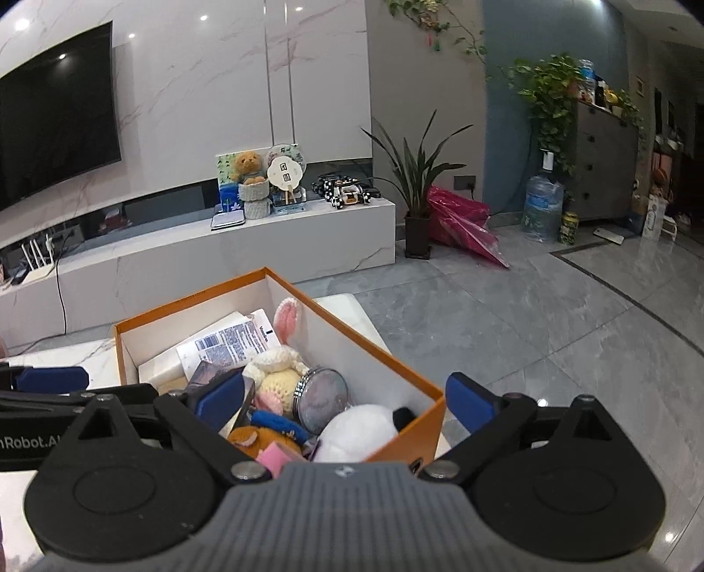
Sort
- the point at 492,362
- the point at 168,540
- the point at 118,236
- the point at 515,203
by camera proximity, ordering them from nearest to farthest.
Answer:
the point at 168,540, the point at 492,362, the point at 118,236, the point at 515,203

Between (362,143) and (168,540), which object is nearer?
(168,540)

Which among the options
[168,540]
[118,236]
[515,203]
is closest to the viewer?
[168,540]

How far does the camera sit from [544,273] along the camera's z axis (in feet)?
4.767

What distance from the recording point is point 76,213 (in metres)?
1.183

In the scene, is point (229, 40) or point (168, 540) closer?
point (168, 540)

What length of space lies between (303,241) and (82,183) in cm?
114.8

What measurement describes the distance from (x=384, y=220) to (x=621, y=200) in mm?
2192

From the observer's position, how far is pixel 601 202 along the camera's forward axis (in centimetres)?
187.4

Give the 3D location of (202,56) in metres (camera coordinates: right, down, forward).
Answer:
(-0.628, -1.069, 1.067)

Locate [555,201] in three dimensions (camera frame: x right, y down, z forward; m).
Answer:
(1.284, -0.604, 1.673)

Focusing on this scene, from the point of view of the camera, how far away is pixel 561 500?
0.041 metres

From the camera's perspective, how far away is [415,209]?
1.550 meters

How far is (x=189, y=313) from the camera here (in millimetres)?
365

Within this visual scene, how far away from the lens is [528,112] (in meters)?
1.664

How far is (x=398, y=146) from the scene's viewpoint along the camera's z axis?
61.74 inches

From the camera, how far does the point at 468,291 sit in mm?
1346

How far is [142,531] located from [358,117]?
1.680m

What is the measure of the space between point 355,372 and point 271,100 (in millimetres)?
1418

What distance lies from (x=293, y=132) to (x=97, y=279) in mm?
1110

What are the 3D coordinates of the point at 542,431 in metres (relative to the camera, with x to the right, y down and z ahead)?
(0.055, 0.037, 0.076)

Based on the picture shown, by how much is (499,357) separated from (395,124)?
1225mm

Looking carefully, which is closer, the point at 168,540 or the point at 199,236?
the point at 168,540
